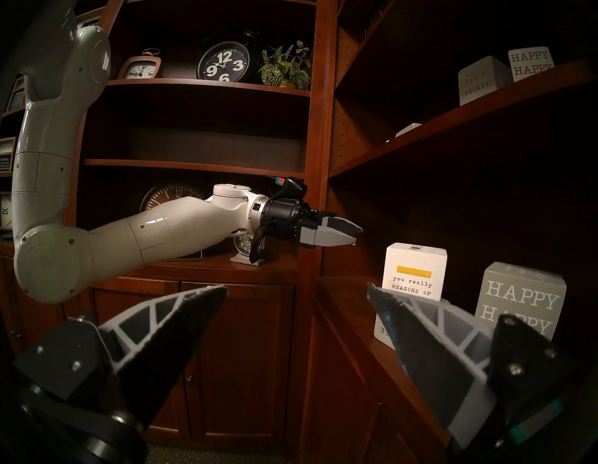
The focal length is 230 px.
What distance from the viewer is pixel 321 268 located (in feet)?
2.208

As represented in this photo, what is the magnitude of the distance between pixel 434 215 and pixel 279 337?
584 millimetres

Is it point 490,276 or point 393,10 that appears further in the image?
point 393,10

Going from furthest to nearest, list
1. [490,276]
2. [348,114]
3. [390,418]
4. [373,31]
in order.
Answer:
[348,114] > [373,31] > [390,418] > [490,276]

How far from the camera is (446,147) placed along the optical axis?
0.268m

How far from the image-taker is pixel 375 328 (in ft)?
1.135

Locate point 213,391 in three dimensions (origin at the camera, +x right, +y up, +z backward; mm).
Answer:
(-279, -554, -695)

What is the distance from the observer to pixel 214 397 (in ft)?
2.288

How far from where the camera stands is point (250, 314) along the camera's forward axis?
68.7 centimetres

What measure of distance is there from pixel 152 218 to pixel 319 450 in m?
0.675

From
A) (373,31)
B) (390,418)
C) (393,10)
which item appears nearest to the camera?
(390,418)

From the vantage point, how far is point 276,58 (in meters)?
0.714

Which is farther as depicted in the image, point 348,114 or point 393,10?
point 348,114

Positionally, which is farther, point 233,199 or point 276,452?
point 276,452

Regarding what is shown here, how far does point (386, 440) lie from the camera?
8.86 inches

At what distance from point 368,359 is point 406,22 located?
1.808 feet

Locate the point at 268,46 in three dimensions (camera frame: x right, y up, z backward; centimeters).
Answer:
(-9.5, 64.7, -73.6)

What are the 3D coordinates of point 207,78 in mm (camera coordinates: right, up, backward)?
(-306, 516, -722)

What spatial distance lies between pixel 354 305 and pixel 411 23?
0.547 m

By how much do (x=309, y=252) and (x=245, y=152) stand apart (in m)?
0.481

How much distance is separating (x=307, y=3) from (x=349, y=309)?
2.886 ft

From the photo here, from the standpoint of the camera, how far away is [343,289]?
0.565m

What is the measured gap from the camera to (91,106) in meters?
0.582
